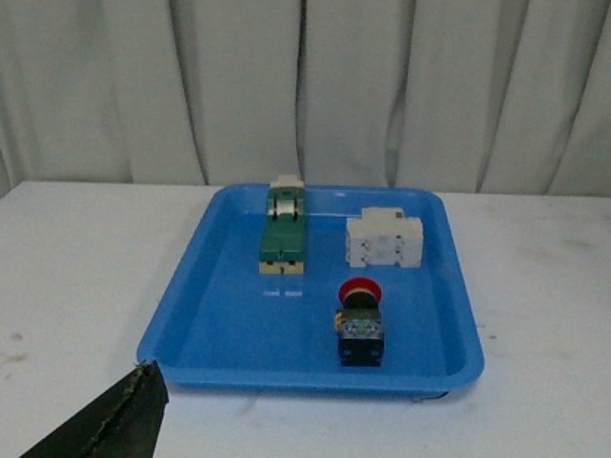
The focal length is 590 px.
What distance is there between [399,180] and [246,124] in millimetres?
202

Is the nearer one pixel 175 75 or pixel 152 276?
pixel 152 276

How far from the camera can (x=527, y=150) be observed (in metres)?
0.70

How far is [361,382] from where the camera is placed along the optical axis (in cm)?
42.4

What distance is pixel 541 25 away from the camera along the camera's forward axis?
623mm

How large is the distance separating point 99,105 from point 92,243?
0.614ft

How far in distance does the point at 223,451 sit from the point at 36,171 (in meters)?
0.53

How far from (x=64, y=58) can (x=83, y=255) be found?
24.3cm

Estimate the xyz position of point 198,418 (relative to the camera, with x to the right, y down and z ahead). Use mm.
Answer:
(-78, 138, 428)

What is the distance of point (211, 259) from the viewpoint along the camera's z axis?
59.9cm

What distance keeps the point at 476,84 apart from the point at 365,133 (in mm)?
139

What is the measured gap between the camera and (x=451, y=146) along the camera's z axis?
27.93 inches

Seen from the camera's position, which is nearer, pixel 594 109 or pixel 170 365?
pixel 170 365

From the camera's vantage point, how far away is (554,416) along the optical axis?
1.387 feet

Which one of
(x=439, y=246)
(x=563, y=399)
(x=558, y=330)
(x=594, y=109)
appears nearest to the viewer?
(x=563, y=399)

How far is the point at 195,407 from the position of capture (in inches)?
17.25

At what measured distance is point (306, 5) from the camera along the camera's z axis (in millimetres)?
646

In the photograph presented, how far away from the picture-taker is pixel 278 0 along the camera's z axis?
64.3cm

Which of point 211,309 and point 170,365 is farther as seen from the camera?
point 211,309

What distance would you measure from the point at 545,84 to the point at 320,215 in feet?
0.98

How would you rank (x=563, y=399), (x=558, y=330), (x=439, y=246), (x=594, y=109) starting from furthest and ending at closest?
(x=594, y=109), (x=439, y=246), (x=558, y=330), (x=563, y=399)

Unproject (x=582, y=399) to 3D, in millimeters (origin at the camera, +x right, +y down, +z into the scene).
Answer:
(213, 132, 435)

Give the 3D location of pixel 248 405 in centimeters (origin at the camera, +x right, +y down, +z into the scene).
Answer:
(-4.3, 13.2, 43.9)
